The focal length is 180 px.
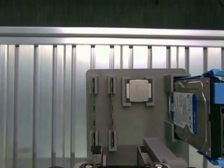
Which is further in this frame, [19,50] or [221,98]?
[19,50]

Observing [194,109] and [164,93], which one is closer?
[194,109]

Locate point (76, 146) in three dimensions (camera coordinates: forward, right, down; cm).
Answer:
(37.0, -7.5, 12.9)

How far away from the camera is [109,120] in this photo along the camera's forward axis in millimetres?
365

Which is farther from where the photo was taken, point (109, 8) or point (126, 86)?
point (109, 8)

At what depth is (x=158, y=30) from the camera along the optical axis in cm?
38.2

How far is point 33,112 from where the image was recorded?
0.37 m

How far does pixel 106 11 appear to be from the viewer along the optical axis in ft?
4.02

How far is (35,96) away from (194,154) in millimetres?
357

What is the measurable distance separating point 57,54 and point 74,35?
0.172ft

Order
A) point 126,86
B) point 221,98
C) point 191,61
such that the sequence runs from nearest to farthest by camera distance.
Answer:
1. point 221,98
2. point 126,86
3. point 191,61

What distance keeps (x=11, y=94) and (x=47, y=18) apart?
98.5cm

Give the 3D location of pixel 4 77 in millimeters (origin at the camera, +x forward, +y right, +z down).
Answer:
(371, -225, -13)

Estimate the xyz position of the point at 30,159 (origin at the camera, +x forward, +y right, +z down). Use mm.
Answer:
(369, -169, 157)

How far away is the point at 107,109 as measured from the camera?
1.200ft

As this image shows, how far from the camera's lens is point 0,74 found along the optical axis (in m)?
0.37

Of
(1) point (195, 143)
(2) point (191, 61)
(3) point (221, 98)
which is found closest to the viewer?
(3) point (221, 98)

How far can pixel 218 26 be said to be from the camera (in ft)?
4.13

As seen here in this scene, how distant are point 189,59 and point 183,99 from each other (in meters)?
0.13

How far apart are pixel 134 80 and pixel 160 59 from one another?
0.252 ft

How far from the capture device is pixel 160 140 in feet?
1.17

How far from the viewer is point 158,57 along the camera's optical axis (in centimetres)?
38.0

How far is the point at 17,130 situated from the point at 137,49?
0.30m
